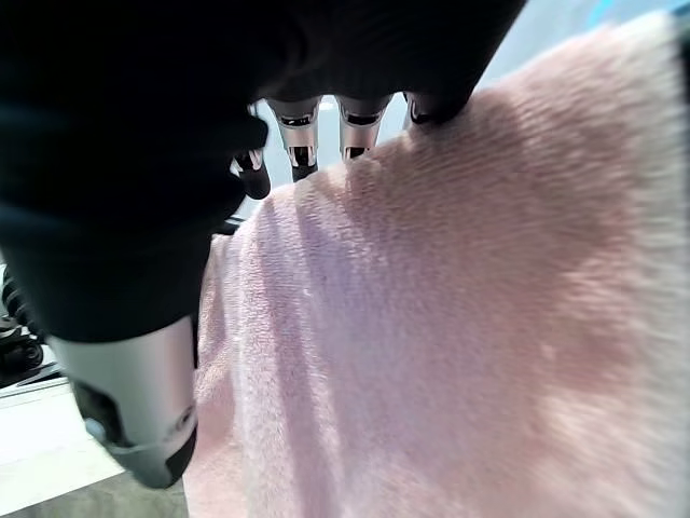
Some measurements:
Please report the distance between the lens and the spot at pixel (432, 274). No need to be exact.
It's 0.11 m away.
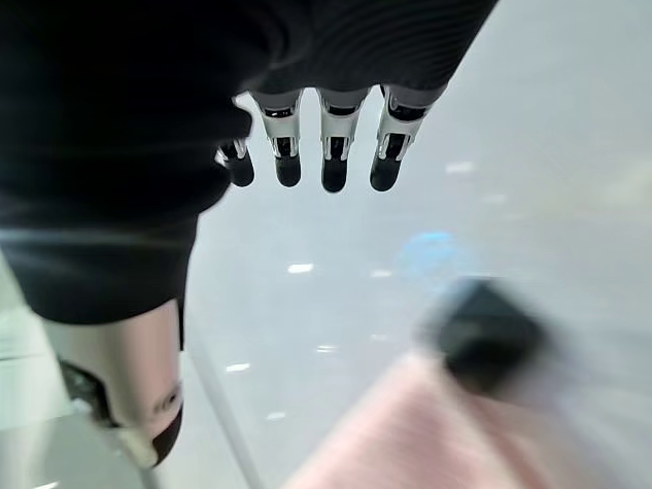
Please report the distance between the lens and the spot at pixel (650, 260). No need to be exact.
It's 0.19 m away.
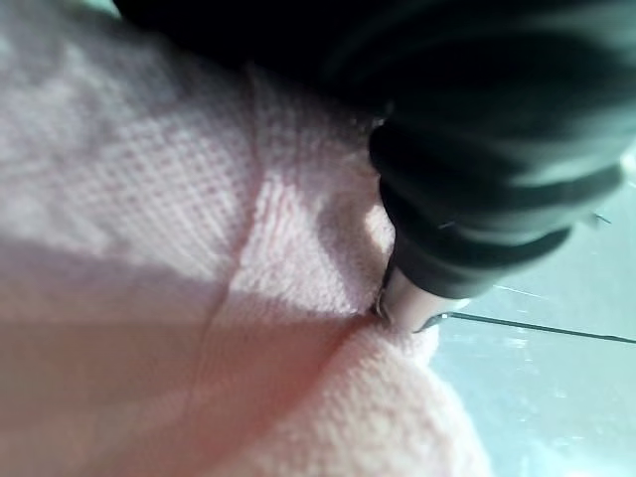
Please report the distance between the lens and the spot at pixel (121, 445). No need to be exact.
It's 0.11 m away.
